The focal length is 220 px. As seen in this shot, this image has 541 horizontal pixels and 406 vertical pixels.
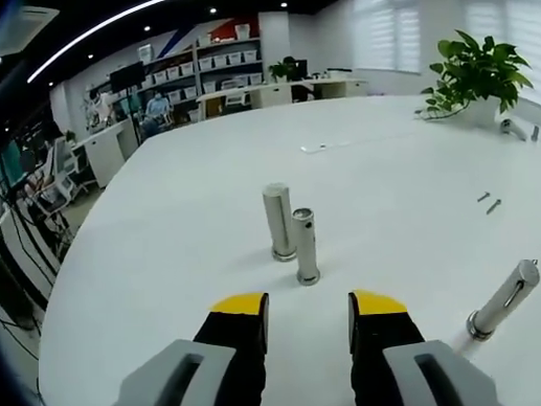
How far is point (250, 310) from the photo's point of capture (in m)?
0.086

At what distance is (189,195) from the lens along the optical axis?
1.038ft

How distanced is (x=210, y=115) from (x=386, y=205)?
4.724 m

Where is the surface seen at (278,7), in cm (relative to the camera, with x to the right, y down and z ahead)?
(-3.4, -450.5, 366.5)

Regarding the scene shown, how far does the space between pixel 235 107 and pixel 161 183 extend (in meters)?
4.210

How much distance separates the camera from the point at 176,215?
276 millimetres

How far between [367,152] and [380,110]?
44.5 cm

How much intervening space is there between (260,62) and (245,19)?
1263 millimetres

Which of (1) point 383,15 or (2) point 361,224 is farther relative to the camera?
(1) point 383,15

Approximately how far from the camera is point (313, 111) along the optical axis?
0.704m

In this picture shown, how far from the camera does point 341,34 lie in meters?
3.247

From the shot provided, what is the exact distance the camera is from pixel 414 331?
0.060 m

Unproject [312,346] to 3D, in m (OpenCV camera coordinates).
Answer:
(0.023, 0.093, 0.119)

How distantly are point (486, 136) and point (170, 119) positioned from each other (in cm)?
442.6

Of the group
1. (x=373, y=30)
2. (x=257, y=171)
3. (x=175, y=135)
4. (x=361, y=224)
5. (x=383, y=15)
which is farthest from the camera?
(x=373, y=30)

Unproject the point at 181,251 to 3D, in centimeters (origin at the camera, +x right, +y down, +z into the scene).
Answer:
(-9.4, 5.0, 21.6)

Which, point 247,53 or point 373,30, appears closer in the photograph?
point 373,30

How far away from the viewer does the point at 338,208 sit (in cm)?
23.6

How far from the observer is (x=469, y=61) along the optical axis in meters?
0.384

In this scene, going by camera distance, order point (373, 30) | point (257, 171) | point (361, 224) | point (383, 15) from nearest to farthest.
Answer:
point (361, 224) < point (257, 171) < point (383, 15) < point (373, 30)

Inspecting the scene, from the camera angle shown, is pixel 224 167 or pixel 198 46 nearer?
pixel 224 167

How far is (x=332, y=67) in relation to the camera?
3937 millimetres

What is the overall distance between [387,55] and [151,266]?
3702 mm
